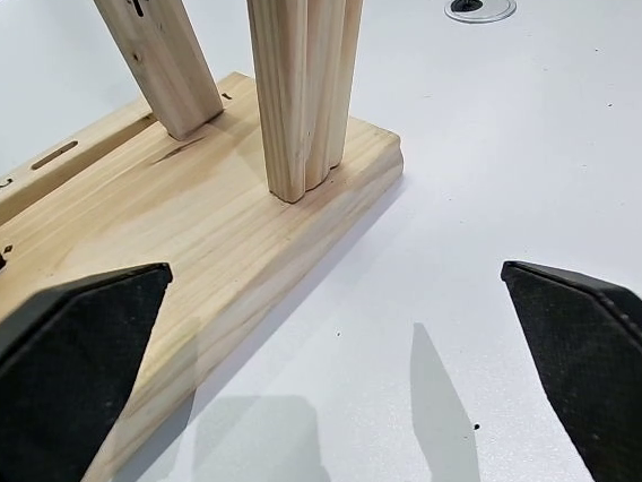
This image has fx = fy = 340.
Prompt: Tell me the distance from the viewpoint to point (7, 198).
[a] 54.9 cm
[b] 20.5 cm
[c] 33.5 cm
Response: [b]

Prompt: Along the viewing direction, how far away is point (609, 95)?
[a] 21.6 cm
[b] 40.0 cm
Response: [a]

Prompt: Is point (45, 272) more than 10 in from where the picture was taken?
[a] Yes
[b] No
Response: [b]

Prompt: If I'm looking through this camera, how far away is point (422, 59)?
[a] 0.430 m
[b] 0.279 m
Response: [b]

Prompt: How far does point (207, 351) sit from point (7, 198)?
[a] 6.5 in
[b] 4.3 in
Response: [a]

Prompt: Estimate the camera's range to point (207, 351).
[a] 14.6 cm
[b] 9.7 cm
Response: [a]

